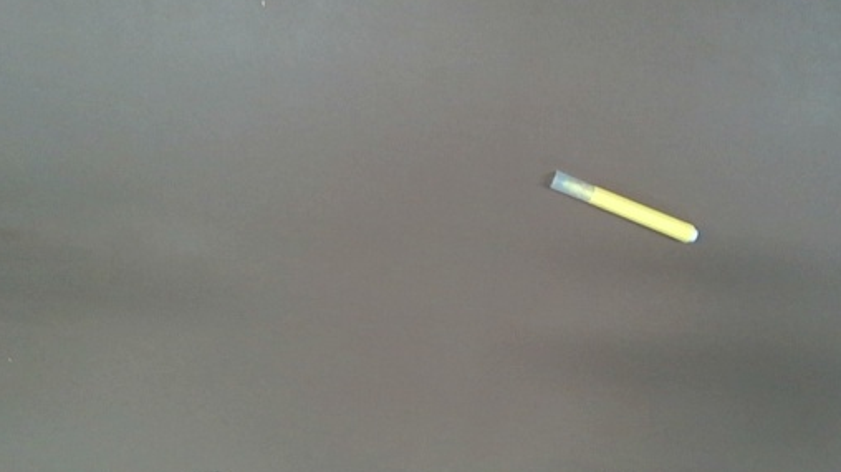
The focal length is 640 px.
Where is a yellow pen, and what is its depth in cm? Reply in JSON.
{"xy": [565, 183], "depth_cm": 55.1}
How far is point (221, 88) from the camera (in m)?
0.550
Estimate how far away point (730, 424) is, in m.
0.600
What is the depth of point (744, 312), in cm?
57.3
